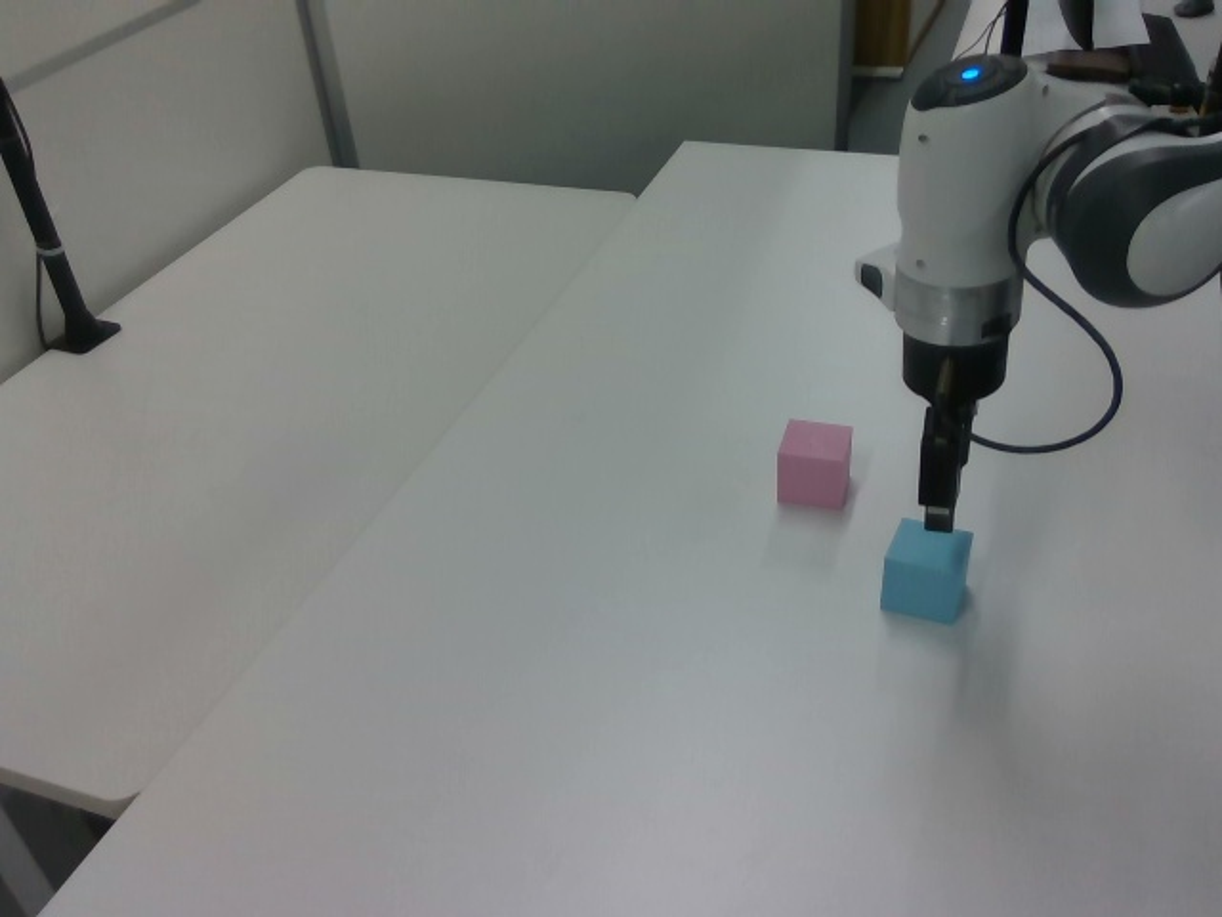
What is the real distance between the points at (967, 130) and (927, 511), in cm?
30.7
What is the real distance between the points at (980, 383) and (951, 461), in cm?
6.0
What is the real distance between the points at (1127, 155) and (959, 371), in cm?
19.3
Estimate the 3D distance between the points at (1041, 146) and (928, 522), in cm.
29.5
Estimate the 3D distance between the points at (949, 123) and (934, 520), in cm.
31.4
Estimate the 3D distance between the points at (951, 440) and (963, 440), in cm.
4.3
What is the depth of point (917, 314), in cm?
81.6
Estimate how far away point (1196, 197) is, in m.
0.669
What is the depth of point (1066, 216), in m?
0.720
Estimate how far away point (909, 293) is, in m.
0.813
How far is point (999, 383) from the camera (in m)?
0.855
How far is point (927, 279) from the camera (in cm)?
79.9
